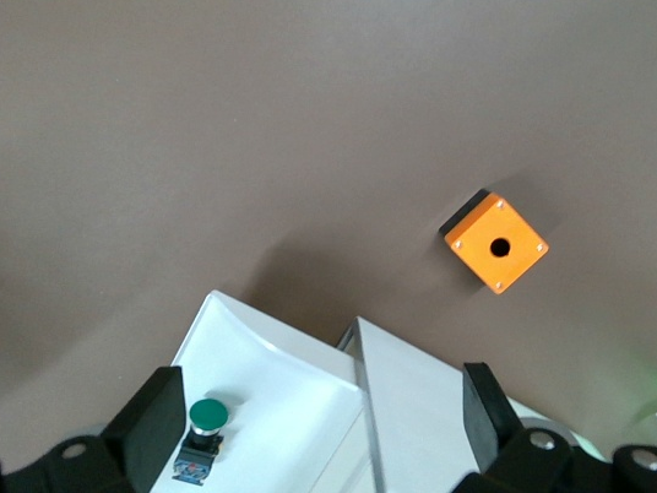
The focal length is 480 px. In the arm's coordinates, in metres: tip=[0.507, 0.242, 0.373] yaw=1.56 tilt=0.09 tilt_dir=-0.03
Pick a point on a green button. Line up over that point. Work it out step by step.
Green button: at (208, 413)
Spot straight below the gripper: (341, 186)
Gap right in the picture ≈ -0.136 m
Gap up in the picture ≈ -0.211 m
Picture right, in the arm's axes = (cos(yaw), sin(yaw)) = (cos(1.56), sin(1.56)) = (0.011, 1.000)
Picture up, in the arm's axes = (-sin(yaw), cos(yaw)) = (-1.000, 0.011)
Move = gap right × picture right + gap up × picture up = -0.136 × (0.011, 1.000) + (-0.211) × (-1.000, 0.011) = (0.210, -0.138) m
Goal = tip + move = (0.507, 0.242) + (0.210, -0.138) = (0.717, 0.104) m
Distance to move = √(0.210² + (-0.138)²) = 0.251 m
Lined up before moving (within 0.02 m)? 0.251 ≥ 0.02, so no
